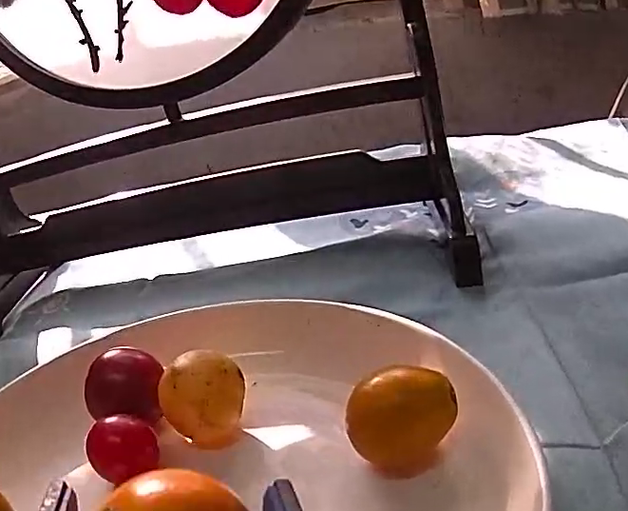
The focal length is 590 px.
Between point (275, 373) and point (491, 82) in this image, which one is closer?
point (275, 373)

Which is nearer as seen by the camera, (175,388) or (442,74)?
(175,388)

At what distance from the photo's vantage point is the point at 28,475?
232mm

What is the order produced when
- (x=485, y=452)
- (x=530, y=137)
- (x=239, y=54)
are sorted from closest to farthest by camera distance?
(x=485, y=452)
(x=239, y=54)
(x=530, y=137)

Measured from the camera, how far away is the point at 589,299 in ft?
0.949

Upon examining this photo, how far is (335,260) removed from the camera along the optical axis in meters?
0.386

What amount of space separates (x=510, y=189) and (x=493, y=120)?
0.567 metres

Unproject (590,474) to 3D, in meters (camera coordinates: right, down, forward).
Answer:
(0.108, 0.074, 0.191)

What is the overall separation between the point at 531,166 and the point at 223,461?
375 mm

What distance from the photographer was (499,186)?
1.519 ft

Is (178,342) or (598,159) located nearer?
(178,342)

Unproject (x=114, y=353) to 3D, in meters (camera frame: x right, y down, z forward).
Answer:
(-0.091, 0.044, 0.253)

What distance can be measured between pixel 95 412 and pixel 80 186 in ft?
2.895

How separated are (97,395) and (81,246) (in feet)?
0.672

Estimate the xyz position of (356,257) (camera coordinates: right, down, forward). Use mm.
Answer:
(28, 1, 383)

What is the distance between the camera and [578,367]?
0.806 feet

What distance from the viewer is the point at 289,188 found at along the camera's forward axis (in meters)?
0.400

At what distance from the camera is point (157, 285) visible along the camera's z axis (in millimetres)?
399

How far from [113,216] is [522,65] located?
77.3 centimetres

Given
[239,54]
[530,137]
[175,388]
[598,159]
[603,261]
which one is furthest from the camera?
[530,137]

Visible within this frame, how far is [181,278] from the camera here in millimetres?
404

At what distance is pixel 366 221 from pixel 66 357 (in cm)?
25.2

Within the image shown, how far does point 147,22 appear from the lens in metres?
0.357
